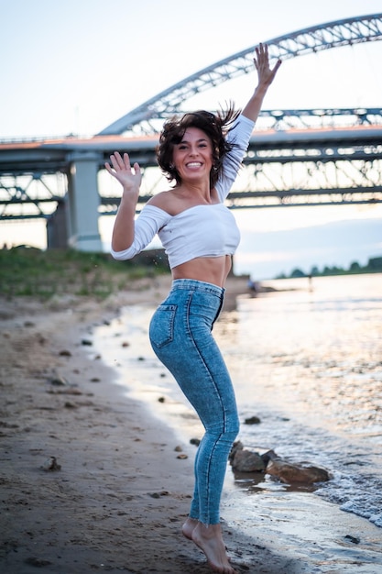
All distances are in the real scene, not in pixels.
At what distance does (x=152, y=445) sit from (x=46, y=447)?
76 centimetres

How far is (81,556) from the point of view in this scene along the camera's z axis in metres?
2.53

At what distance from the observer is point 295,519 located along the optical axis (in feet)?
10.6

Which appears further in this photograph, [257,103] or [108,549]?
[257,103]

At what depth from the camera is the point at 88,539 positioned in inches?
106

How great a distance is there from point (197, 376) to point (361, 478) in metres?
1.74

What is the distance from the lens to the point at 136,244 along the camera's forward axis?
255 cm

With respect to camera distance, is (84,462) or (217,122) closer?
(217,122)

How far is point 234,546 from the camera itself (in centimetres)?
286

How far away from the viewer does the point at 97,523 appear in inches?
114

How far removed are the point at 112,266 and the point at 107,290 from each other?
8.92m

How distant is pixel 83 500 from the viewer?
10.4ft

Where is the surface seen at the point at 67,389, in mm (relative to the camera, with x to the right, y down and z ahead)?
(-1064, 878, 6133)

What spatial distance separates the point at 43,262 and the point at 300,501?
81.6 ft

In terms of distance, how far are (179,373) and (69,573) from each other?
2.56 feet

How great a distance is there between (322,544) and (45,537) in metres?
1.11

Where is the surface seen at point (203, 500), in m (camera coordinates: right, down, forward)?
(0.05, 0.80, 2.67)

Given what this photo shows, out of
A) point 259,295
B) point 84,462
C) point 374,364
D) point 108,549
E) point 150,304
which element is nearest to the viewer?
point 108,549

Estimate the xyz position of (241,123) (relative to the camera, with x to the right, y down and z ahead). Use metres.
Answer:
(0.23, -0.75, 3.27)

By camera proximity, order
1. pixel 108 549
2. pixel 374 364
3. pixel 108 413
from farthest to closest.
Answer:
pixel 374 364 → pixel 108 413 → pixel 108 549

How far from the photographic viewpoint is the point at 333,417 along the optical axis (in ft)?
18.5

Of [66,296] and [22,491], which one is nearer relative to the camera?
[22,491]

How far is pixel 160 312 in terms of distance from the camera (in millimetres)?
2682
